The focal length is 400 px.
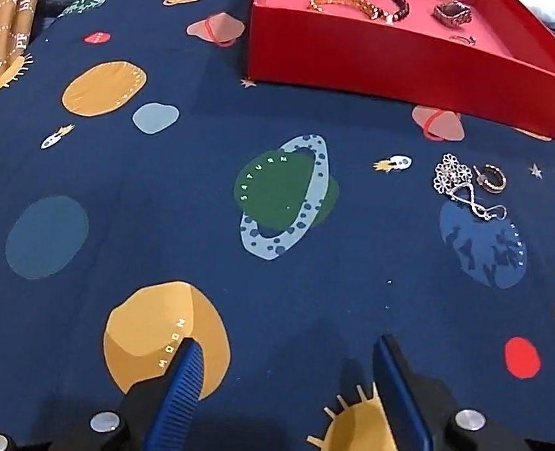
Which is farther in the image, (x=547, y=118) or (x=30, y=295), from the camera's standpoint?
(x=547, y=118)

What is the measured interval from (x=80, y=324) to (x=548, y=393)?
7.71 inches

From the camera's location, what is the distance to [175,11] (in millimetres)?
278

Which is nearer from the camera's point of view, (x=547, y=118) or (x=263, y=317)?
(x=263, y=317)

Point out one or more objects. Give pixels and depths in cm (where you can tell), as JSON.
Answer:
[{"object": "red tray", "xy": [416, 75], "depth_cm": 21.1}, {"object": "silver flower earring", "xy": [465, 185], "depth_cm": 19.5}, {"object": "dark ring", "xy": [453, 11]}]

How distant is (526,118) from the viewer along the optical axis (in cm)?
22.6

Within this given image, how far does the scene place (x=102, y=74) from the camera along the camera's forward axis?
22.2 centimetres

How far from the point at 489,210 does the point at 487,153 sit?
4.9 centimetres

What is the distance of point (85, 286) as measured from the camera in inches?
5.57

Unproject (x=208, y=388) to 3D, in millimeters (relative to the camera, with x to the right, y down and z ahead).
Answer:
(-24, 55, 126)

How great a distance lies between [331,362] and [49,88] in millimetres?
225

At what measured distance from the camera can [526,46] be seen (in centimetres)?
28.4

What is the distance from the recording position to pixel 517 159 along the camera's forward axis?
0.216 m

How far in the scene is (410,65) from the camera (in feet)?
0.675

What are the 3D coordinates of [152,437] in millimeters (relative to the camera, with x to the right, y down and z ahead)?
(-27, 44, 73)

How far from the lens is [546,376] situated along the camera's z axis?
0.452ft

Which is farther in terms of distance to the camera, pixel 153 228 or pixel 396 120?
pixel 396 120
